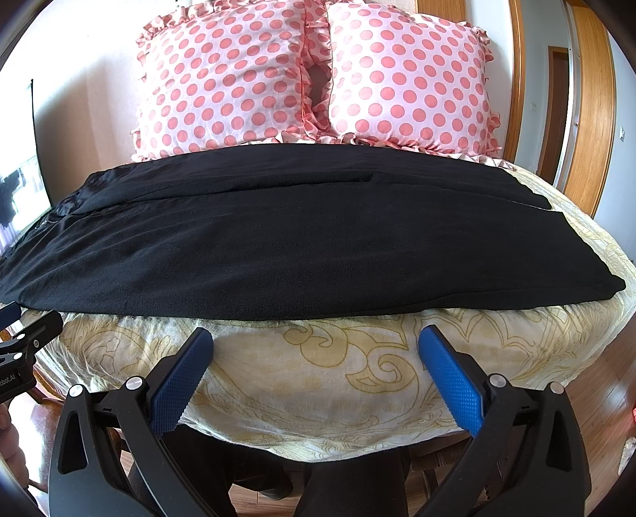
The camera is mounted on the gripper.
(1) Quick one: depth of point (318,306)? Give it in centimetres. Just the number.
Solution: 12
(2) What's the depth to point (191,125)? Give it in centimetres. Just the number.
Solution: 42
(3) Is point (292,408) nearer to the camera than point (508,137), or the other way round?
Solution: point (292,408)
